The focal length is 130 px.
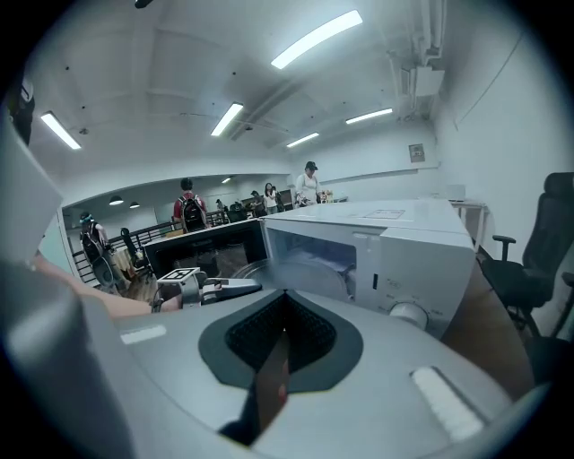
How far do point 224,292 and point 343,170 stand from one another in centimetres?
539.7

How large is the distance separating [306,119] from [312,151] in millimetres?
1627

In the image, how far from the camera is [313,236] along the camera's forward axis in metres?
0.230

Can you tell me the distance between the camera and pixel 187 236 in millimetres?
318

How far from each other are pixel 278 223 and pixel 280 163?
5936 mm

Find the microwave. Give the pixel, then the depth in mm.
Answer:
(395, 243), 97 mm

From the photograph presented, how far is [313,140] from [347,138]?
1.430m

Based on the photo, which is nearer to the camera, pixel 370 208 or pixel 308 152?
pixel 370 208

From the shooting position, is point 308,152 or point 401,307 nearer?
point 401,307

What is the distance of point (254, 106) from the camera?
9.370 feet

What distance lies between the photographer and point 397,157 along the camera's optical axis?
3.355 metres

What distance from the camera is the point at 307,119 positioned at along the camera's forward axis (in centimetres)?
370.4

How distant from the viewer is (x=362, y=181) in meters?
4.344

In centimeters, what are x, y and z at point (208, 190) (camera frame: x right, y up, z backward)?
(-296.5, 128.1, -455.3)

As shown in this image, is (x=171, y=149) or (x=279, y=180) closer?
(x=171, y=149)

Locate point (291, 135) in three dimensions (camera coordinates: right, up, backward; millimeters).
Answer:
(138, 3342, -4559)

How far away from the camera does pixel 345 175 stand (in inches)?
183.18

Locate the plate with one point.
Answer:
[287,270]

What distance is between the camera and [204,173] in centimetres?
366.6
